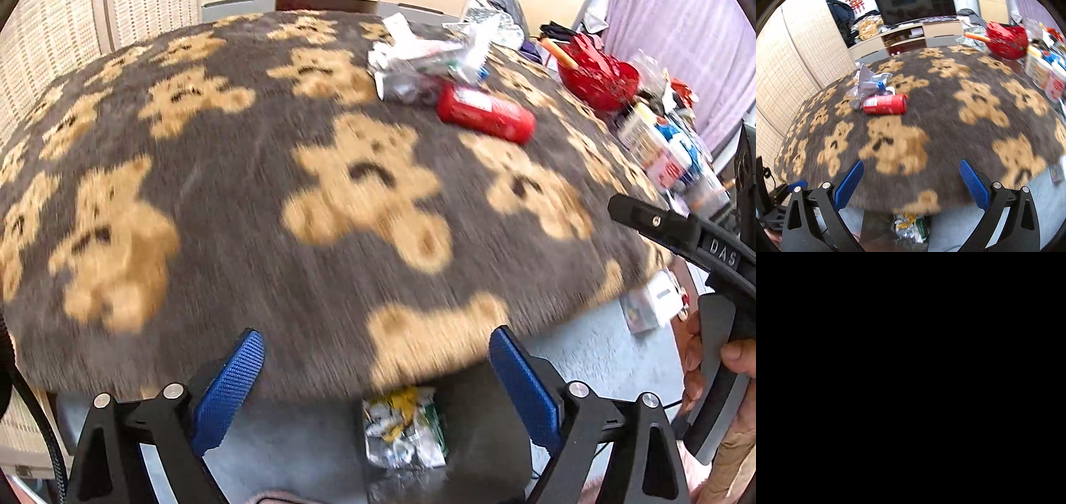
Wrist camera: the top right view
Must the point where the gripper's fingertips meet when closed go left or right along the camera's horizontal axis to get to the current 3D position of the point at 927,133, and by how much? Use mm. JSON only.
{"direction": "right", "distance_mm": 24}

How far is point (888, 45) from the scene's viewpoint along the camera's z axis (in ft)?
4.03

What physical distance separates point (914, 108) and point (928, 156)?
0.10 m

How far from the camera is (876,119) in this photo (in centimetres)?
23.1

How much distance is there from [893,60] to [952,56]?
22.6cm

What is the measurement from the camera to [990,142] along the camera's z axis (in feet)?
0.47

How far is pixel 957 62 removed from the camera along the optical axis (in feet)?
0.97

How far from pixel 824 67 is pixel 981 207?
107.4cm

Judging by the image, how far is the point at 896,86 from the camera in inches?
11.15

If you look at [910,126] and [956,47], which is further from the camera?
[956,47]

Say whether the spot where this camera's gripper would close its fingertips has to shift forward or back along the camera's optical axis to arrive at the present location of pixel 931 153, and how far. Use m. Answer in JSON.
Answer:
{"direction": "forward", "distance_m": 0.030}

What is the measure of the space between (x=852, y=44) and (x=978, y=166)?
6.459 ft

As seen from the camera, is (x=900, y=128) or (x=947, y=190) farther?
(x=900, y=128)

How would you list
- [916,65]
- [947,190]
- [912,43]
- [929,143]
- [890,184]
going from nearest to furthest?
[947,190]
[890,184]
[929,143]
[916,65]
[912,43]

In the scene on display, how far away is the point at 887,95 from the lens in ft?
0.72

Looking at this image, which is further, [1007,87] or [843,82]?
[843,82]

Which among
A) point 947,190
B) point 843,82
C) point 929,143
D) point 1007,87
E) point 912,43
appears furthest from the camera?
point 912,43

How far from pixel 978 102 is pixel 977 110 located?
0.02 meters

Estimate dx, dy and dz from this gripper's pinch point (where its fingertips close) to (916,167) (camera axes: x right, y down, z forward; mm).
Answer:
(6, 17, 23)

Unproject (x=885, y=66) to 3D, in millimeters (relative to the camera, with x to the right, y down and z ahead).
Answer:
(-94, -226, 396)

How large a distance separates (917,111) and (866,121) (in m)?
0.11

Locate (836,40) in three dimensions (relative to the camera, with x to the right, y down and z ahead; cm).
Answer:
(-66.6, -78.2, 69.3)

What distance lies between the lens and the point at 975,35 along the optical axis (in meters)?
0.28

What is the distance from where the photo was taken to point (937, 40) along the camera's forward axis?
1144 mm

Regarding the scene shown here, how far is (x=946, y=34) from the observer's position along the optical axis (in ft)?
3.52

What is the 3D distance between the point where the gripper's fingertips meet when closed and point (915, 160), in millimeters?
32

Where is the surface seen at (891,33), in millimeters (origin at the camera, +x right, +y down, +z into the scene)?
(-251, -1195, 1159)
